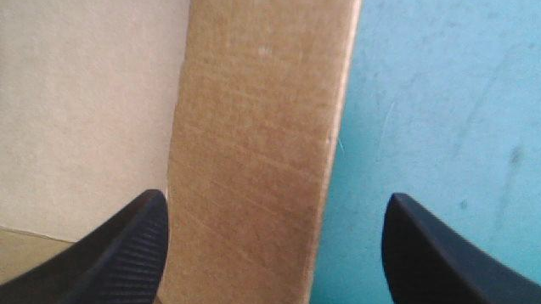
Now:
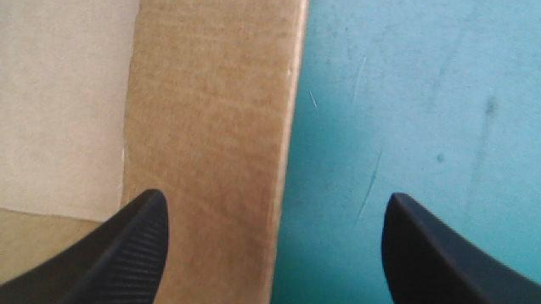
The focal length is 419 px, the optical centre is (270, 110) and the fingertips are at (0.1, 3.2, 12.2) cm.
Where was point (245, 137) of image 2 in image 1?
[284, 196]
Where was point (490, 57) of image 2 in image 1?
[518, 107]
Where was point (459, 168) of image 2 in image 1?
[481, 215]
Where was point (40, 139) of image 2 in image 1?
[78, 172]
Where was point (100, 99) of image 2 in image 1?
[142, 138]
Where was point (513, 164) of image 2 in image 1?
[535, 213]
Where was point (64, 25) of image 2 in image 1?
[104, 64]
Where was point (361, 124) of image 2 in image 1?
[386, 168]
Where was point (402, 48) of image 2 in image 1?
[430, 95]
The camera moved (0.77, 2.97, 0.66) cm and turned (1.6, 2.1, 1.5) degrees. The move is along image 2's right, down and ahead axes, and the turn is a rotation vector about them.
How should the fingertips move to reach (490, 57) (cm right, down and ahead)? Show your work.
Same point in image 1: (518, 107)
Lens distortion: small
Without the rotation = (518, 107) rotated by (-1.6, -2.1, -1.5) degrees = (498, 112)
Shift in y = 112 - 57 = 55 px
Pixels from centre = 112 - 110 = 2 px
Depth = (focal length × move down - pixels from centre × move ahead) / shift = (419 × 2.97 - 2 × 0.66) / 55 = (1244.43 - 1.32) / 55 = 1243.11 / 55 = 22.6 cm
Right of the camera = (x - centre x) × depth / focal length = (490 - 270) × 22.6 / 419 = 11.9 cm
Down from the camera = (y - centre y) × depth / focal length = (57 - 110) × 22.6 / 419 = -2.9 cm
From the fingertips = (right, down, depth) - fingertips = (11.9, -2.9, 22.6) - (0.1, 3.2, 12.2) = (11.8, -6.1, 10.4) cm
Between the fingers? no
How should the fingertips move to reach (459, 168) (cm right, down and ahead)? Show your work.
Same point in image 1: (481, 215)
Lens distortion: small
Without the rotation = (481, 215) rotated by (-1.6, -2.1, -1.5) degrees = (466, 220)
Shift in y = 220 - 168 = 52 px
Pixels from centre = 220 - 110 = 110 px
Depth = (focal length × move down - pixels from centre × move ahead) / shift = (419 × 2.97 - 110 × 0.66) / 52 = (1244.43 - 72.6) / 52 = 1171.83 / 52 = 22.5 cm
Right of the camera = (x - centre x) × depth / focal length = (459 - 270) × 22.5 / 419 = 10.1 cm
Down from the camera = (y - centre y) × depth / focal length = (168 - 110) × 22.5 / 419 = 3.1 cm
From the fingertips = (right, down, depth) - fingertips = (10.1, 3.1, 22.5) - (0.1, 3.2, 12.2) = (10.0, -0.1, 10.3) cm
Between the fingers? no
